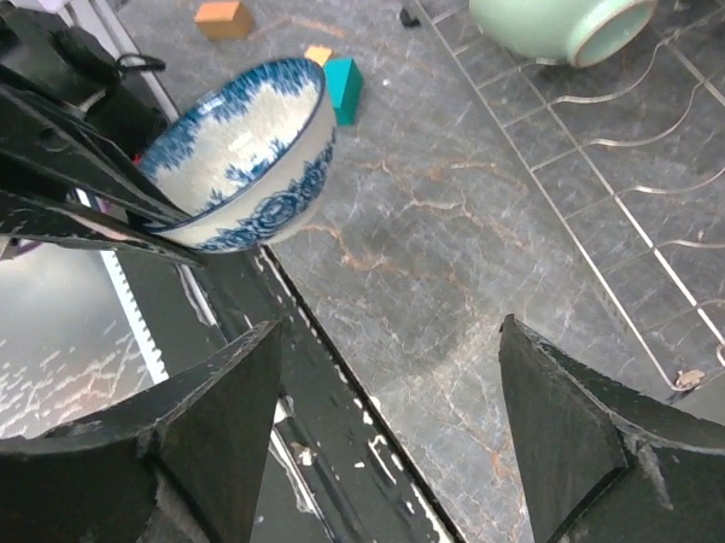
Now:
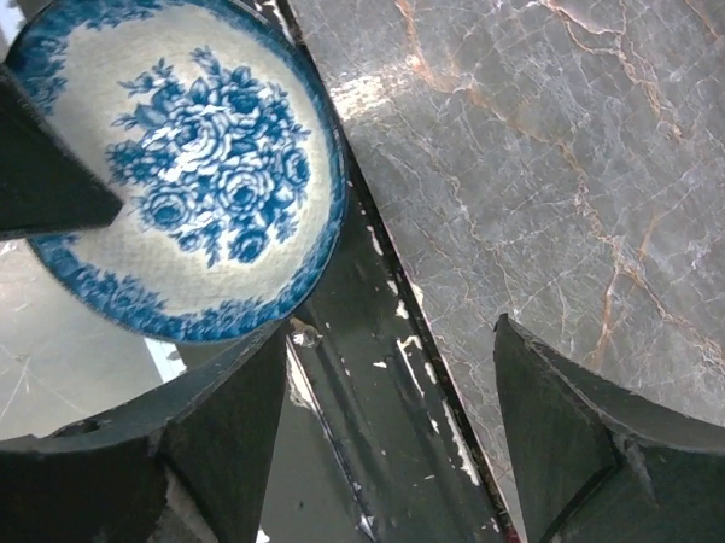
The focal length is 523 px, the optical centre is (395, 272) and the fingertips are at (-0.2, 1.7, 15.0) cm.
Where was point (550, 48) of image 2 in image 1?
[424, 225]
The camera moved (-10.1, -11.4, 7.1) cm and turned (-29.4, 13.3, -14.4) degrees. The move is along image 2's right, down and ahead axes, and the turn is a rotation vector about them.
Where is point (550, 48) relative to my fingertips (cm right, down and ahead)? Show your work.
Match in image 1: (424, 225)
Lens distortion: small
Without the rotation = (424, 225) rotated by (29.4, -13.3, 14.4) degrees = (346, -94)
Parallax in x = 346 - 550 = -204 px
Pixels from centre = 346 - 395 = -49 px
Depth = (focal length * move right - pixels from centre * move ahead) / parallax = (523 * (-10.1) - (-49) * 7.1) / (-204) = (-5282.3 - (-347.9)) / (-204) = -4934.4 / (-204) = 24.2 cm
Right of the camera = (x - centre x) * depth / focal length = (550 - 395) * 24.2 / 523 = 7.2 cm
Down from the camera = (y - centre y) * depth / focal length = (48 - 272) * 24.2 / 523 = -10.4 cm
From the fingertips = (right, down, depth) - fingertips = (7.2, -10.4, 24.2) - (-0.2, 1.7, 15.0) = (7.4, -12.1, 9.2) cm
Would closing now pinch that exact spot? no
